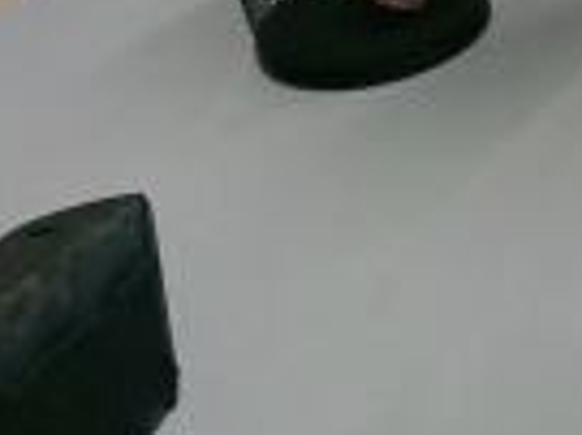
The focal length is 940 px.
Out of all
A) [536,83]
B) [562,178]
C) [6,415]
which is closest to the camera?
[6,415]

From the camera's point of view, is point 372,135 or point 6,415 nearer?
point 6,415

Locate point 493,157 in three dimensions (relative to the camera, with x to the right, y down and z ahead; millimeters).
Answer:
(56, -17, 259)

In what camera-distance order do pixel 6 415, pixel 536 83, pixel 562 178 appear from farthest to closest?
pixel 536 83 → pixel 562 178 → pixel 6 415

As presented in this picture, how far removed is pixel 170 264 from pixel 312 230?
0.125ft

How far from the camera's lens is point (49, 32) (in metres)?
0.425

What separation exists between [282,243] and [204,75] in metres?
0.115

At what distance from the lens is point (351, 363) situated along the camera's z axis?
208 millimetres

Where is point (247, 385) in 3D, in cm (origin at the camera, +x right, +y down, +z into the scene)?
(-0.9, 3.7, 21.3)

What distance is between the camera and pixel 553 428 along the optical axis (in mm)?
175

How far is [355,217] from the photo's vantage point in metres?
0.254

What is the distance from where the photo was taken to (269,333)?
225 mm

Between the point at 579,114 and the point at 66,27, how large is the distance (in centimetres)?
23.8

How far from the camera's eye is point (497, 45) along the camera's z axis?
312mm

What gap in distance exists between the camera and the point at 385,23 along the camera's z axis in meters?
0.308

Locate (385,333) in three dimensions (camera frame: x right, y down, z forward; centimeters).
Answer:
(2.2, 2.6, 21.3)

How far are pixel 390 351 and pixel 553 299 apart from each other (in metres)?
0.039

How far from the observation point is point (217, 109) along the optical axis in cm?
32.8

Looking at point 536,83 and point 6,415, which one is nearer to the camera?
point 6,415

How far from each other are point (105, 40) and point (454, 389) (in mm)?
255

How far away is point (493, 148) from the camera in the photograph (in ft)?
0.862

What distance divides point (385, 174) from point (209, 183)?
0.177 feet
